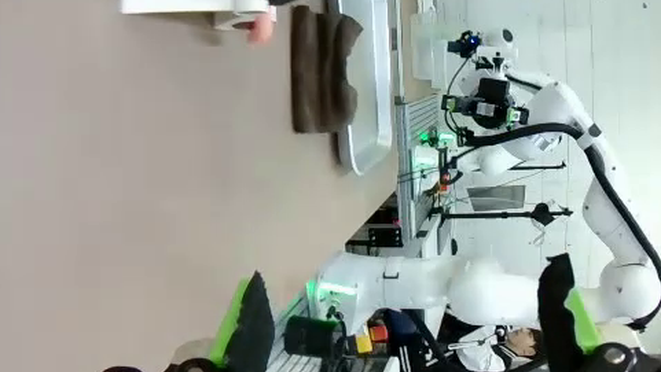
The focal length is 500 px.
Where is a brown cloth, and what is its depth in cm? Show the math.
Location: (323, 37)
Edges: (327, 14), (327, 132)
Span in the image = 132 − 14 = 118 px
Physical span ≈ 16.6 cm
Distance from the camera = focal length × physical span ÷ span in the image = 500 × 16.6 ÷ 118 = 70.3 cm
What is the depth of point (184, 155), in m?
0.409
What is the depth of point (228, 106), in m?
0.480
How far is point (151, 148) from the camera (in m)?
0.367
